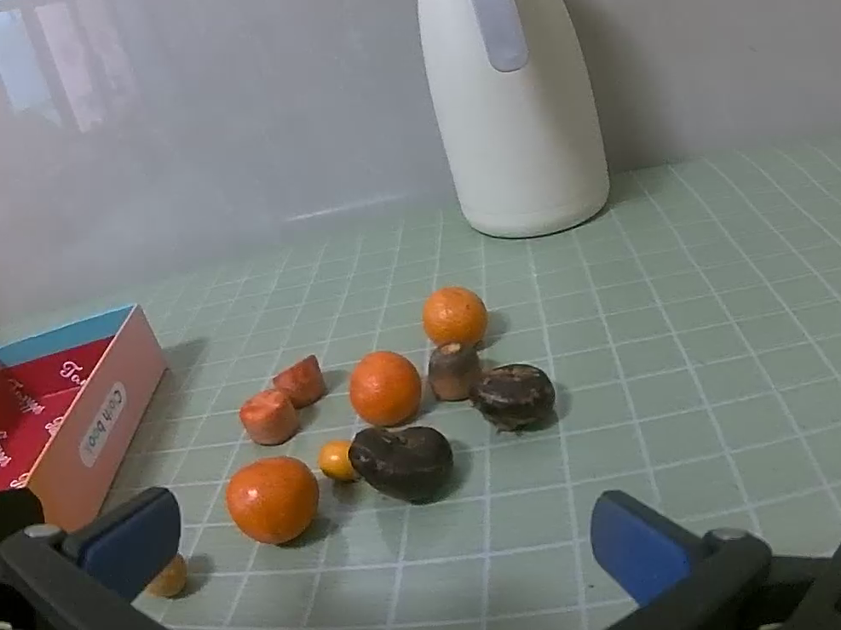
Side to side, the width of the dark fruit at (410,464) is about 3.1 cm.
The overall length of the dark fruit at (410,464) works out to 4.5 cm.
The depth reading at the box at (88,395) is 35.5 cm.
